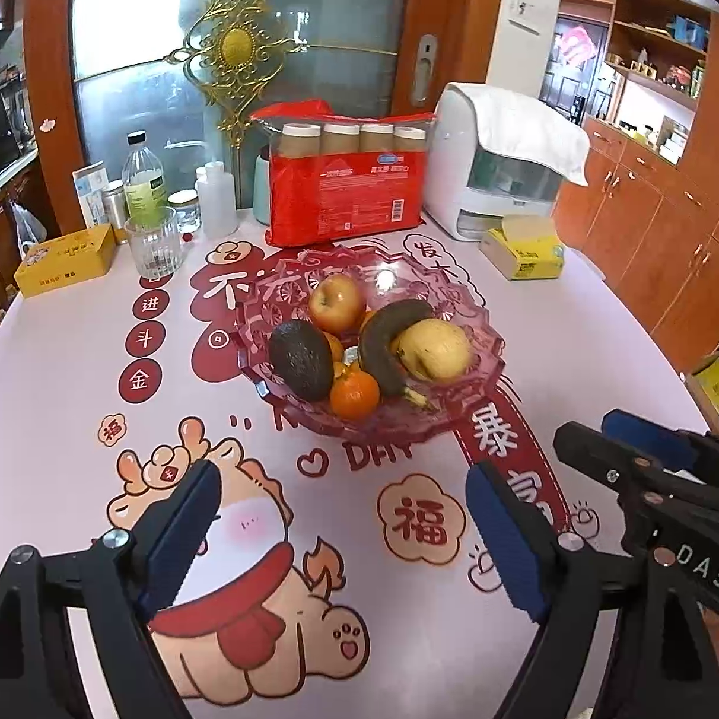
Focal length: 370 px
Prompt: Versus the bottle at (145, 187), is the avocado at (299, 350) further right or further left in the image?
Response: right

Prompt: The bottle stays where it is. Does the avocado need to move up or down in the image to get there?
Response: up

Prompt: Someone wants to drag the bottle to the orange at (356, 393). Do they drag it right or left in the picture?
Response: right

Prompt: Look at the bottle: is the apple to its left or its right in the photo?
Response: right

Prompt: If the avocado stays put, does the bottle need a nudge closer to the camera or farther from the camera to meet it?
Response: closer

